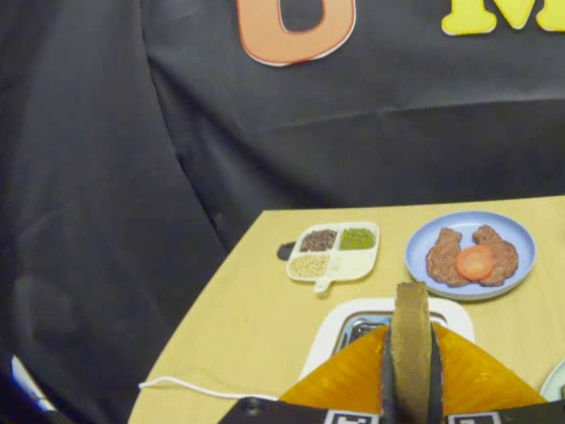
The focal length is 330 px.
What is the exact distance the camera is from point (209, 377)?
0.41m

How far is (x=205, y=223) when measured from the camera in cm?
98.0

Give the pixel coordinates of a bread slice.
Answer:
(410, 341)

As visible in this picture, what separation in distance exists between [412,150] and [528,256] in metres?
0.40

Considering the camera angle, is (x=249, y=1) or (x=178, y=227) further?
(x=178, y=227)

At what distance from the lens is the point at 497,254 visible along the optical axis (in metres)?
0.41

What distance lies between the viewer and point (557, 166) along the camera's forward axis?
54.0 cm

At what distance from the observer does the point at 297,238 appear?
25.73 inches

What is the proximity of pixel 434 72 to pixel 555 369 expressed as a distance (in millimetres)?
651

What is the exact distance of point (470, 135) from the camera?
0.60m

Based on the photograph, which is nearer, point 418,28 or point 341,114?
point 418,28

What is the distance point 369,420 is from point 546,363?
1.138ft

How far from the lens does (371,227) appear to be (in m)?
0.59

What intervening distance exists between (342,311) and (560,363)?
0.24 metres

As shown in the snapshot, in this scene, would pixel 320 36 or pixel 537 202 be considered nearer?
pixel 537 202

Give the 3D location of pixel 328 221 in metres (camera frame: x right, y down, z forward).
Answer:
(0.094, 0.022, 0.674)

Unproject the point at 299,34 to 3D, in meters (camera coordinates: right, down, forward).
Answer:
(0.000, -0.446, 0.639)

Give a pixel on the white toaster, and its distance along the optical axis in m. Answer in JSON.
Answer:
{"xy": [328, 336], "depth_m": 0.242}

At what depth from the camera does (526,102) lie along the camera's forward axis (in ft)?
1.65
